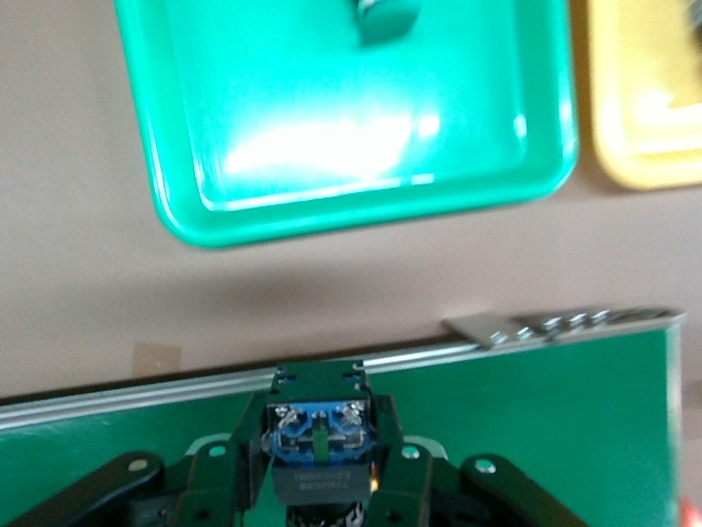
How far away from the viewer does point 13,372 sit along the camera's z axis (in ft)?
0.851

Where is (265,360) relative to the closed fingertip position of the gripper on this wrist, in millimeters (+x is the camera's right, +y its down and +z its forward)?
(-46, 2, 112)

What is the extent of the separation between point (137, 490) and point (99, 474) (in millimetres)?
13

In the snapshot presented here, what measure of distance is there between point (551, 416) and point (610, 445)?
4.1 cm

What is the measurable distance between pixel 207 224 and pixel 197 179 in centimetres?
3.2

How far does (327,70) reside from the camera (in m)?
0.261

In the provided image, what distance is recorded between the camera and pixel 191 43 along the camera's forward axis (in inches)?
9.83

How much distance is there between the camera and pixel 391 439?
0.124 m

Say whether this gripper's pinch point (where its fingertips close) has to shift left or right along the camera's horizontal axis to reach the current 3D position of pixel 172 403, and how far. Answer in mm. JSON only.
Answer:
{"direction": "left", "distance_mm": 76}

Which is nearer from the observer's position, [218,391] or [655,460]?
[218,391]

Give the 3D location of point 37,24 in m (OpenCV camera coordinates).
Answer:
(-0.180, -0.137, 0.241)

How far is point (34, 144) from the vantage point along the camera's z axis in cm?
24.7

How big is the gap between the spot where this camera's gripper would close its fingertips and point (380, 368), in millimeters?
58

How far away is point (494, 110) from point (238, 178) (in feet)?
0.555

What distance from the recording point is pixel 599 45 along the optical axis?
9.88 inches

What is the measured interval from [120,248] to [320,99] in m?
0.154

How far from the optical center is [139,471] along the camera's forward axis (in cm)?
10.6

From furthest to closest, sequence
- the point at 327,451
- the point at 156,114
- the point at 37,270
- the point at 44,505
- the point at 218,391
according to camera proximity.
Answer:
the point at 37,270
the point at 156,114
the point at 218,391
the point at 327,451
the point at 44,505

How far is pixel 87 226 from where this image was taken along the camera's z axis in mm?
255

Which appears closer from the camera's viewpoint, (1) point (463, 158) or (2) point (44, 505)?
(2) point (44, 505)

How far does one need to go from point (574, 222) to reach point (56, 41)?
341 mm

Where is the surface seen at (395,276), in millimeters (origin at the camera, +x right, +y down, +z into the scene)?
(27, 7, 280)

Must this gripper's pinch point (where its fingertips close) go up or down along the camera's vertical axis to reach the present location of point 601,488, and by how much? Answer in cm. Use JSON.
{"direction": "down", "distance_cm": 6.5}

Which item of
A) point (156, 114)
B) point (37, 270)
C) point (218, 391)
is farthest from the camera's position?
point (37, 270)

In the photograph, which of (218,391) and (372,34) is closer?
(218,391)

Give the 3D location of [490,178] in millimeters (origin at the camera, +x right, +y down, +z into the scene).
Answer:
(87, -55, 270)

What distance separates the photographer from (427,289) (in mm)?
283
